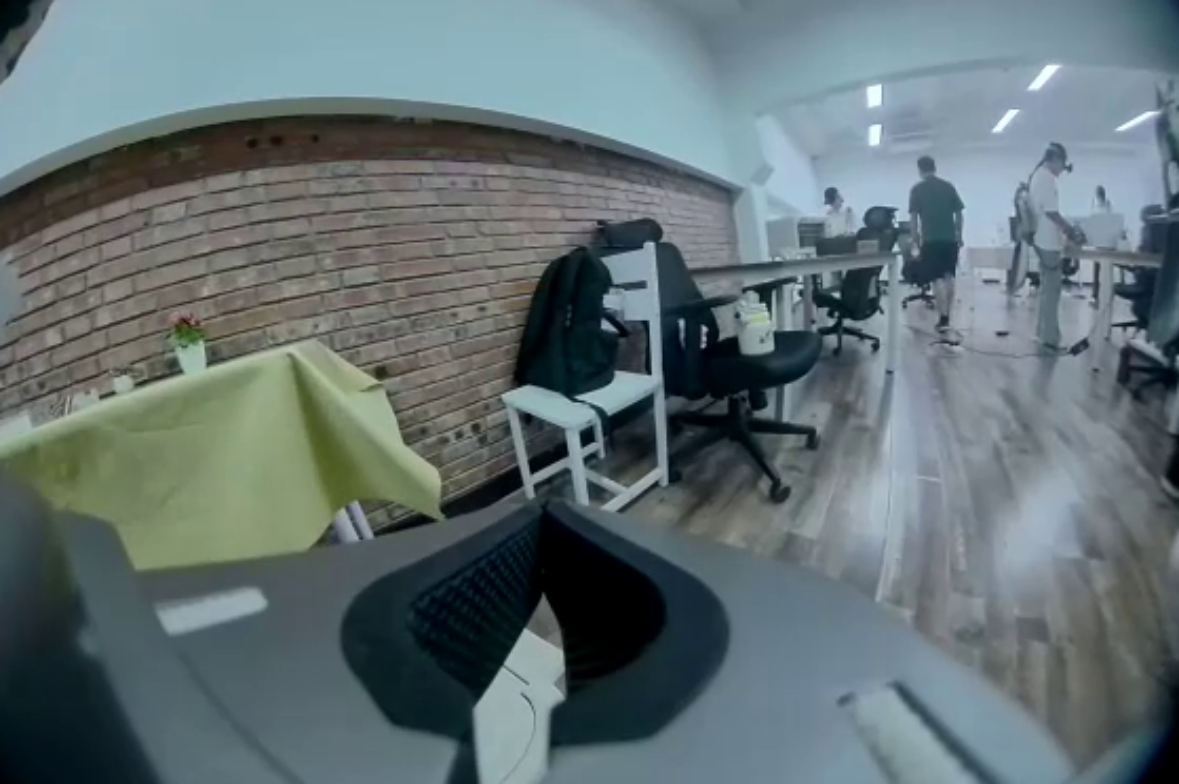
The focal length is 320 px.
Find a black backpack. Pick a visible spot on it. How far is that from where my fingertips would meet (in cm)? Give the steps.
Where the fingertips would meet: at (531, 501), depth ≈ 10.7 cm
Black backpack: at (570, 357), depth ≈ 98.3 cm
Ahead = object depth - fingertip depth = 98.3 - 10.7 = 87.6 cm
Right of the fingertips ≈ 6.8 cm
Down from the fingertips ≈ -3.7 cm
Straight-line distance = sqrt(ahead^2 + right^2 + down^2) = sqrt(87.6^2 + 6.8^2 + (-3.7)^2) = 87.9 cm
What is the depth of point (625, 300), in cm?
104.4
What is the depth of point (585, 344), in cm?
98.3
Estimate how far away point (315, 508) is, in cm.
33.4
